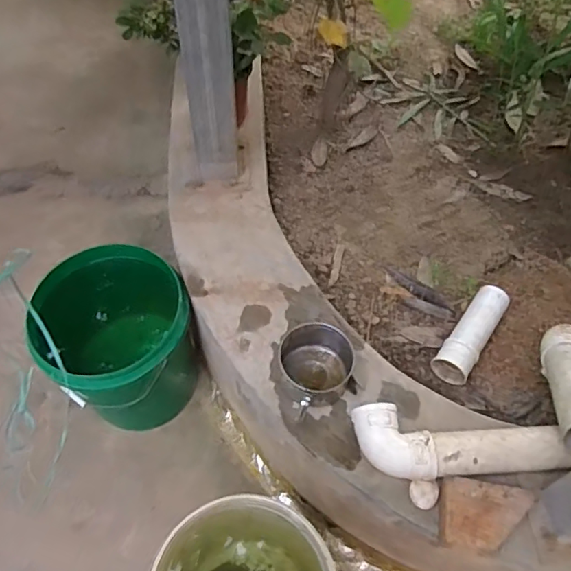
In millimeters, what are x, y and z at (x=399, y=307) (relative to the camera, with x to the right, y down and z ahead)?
(276, 52, 1327)

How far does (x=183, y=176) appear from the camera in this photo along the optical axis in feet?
4.523

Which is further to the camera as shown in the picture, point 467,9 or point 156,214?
point 467,9

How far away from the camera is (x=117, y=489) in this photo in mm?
1316

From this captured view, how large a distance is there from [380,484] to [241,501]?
0.250 m

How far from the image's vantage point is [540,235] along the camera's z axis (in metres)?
1.515

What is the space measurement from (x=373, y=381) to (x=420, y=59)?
4.551 feet

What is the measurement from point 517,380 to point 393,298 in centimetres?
33.4

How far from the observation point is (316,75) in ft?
5.652

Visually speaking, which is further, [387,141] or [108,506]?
[387,141]

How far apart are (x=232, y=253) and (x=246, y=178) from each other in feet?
0.830

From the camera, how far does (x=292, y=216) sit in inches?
58.52

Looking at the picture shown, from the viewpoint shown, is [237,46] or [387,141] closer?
[237,46]

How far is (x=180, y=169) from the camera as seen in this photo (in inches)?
54.75

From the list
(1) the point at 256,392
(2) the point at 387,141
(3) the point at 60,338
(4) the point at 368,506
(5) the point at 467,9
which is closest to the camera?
(4) the point at 368,506

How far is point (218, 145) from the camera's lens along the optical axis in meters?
1.264

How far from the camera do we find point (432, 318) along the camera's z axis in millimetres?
1306

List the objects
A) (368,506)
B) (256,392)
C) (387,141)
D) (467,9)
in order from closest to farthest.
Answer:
(368,506)
(256,392)
(387,141)
(467,9)

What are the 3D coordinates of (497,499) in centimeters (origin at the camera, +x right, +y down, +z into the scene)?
(35.4, 35.7, 91.1)

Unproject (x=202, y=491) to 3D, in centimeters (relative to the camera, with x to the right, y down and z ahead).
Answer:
(-20.3, 50.0, 132.9)

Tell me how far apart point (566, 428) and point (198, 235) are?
2.755 ft

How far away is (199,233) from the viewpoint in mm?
1274

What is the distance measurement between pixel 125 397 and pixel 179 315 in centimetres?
23.5
